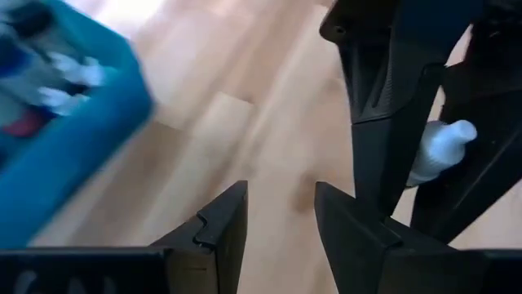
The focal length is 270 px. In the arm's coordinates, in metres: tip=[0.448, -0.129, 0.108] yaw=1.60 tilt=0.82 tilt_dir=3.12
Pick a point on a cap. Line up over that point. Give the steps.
Cap: at (444, 147)
Where the gripper would land: (269, 236)
Offset right in the picture ~ 0.055 m
Offset up in the picture ~ 0.011 m
Picture right, in the arm's axes = (cos(yaw), sin(yaw)) = (cos(1.60), sin(1.60)) = (-0.029, 1.000)
Picture up, in the arm's axes = (-sin(yaw), cos(yaw)) = (-1.000, -0.029)
Move = offset right * picture right + offset up * picture up = 0.055 * (-0.029, 1.000) + 0.011 * (-1.000, -0.029) = (-0.013, 0.055) m
Goal = tip + move = (0.448, -0.129) + (-0.013, 0.055) = (0.435, -0.074) m
Length of the move = sqrt((-0.013)**2 + 0.055**2) = 0.057 m
Lined up before the move (within 0.02 m)? 0.057 >= 0.02, so no
